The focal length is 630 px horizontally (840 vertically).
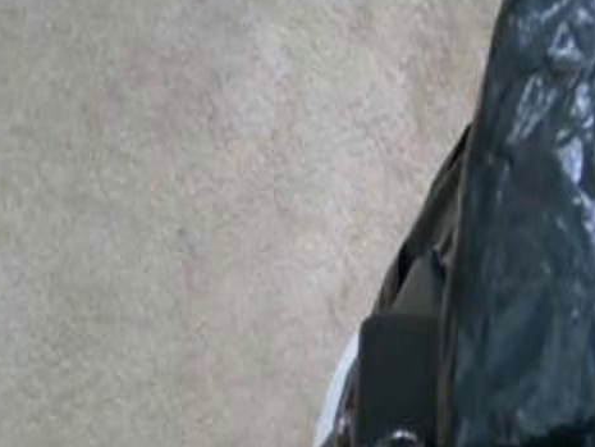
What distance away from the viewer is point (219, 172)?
1.856 feet

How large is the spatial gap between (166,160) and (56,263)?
10.9 centimetres

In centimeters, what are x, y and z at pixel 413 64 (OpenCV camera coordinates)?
(12.3, -12.4, 65.7)

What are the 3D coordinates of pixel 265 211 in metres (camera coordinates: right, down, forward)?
(-0.026, -0.007, 0.558)

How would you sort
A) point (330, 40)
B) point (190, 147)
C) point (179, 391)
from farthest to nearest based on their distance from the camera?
point (330, 40), point (190, 147), point (179, 391)

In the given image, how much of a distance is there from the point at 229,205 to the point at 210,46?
5.01 inches

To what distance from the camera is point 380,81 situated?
0.639m

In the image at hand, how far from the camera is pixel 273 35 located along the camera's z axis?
0.633 meters

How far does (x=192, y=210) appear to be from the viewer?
0.546 metres

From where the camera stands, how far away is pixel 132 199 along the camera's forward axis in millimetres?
541

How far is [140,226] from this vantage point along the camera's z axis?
1.750 ft

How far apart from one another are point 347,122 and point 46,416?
32.1 centimetres

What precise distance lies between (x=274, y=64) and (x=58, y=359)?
10.97 inches

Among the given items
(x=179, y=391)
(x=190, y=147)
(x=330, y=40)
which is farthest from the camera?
(x=330, y=40)

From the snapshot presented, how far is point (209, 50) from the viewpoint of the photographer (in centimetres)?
61.2

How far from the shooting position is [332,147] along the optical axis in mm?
597

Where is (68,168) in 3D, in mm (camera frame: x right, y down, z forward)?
(-181, -32, 540)

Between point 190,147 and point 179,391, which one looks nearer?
point 179,391

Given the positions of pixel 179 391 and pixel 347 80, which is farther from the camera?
pixel 347 80

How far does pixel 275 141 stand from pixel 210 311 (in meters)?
0.140

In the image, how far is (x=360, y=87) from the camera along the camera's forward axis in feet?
2.070

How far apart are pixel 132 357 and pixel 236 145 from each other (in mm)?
170
